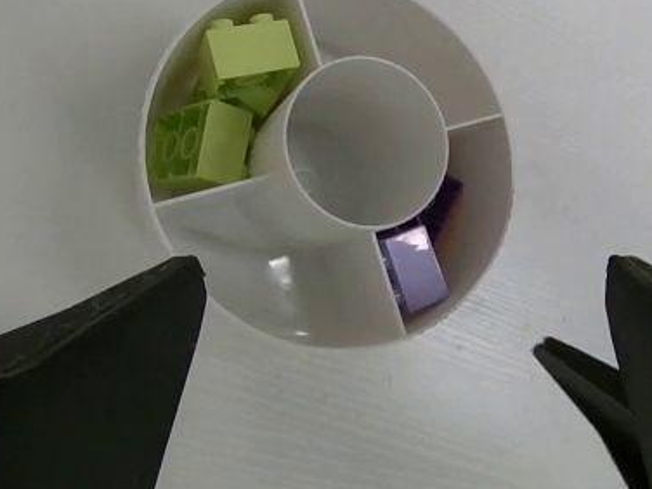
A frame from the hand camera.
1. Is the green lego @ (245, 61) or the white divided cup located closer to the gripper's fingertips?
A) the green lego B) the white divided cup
A
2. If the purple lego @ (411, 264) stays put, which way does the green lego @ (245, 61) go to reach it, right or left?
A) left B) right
B
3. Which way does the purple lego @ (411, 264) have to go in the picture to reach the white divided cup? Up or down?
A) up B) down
A
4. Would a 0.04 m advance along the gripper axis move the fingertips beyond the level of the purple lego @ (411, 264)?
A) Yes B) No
B
